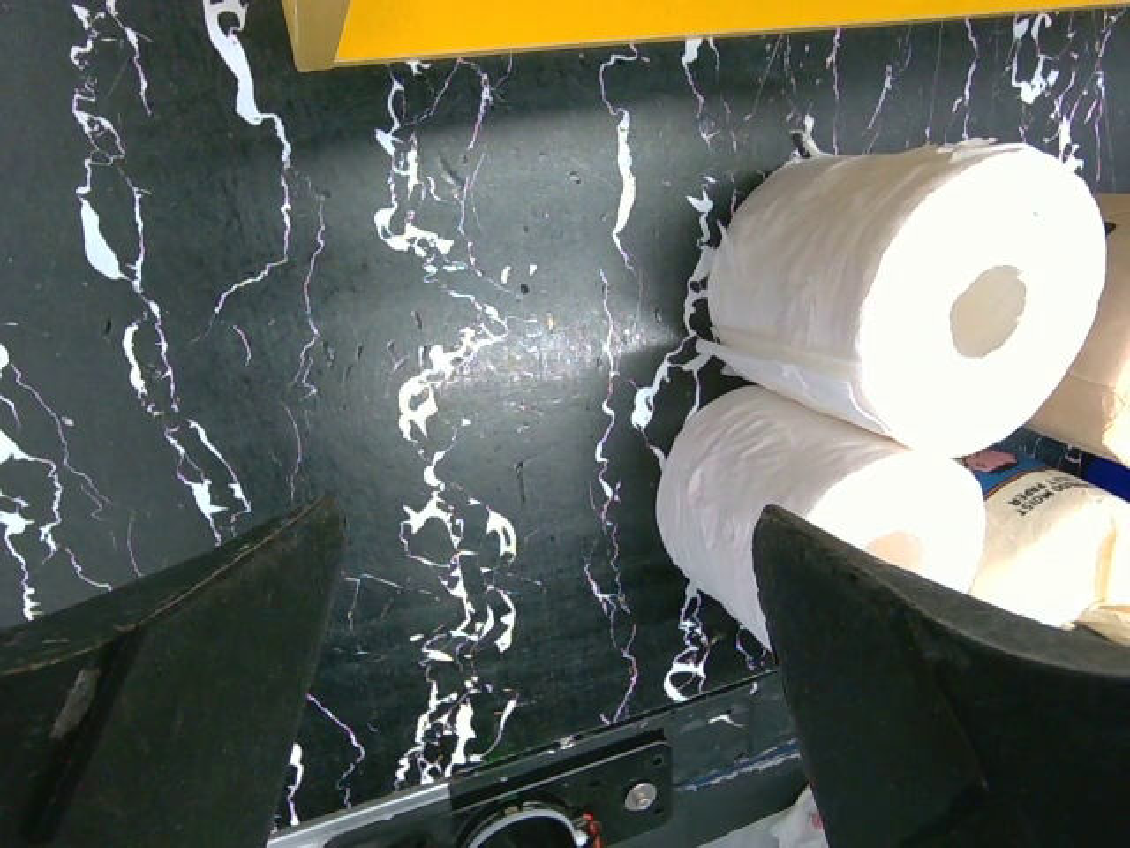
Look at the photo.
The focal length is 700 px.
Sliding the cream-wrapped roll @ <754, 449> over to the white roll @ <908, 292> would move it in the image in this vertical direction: up.
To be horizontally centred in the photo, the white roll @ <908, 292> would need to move left.
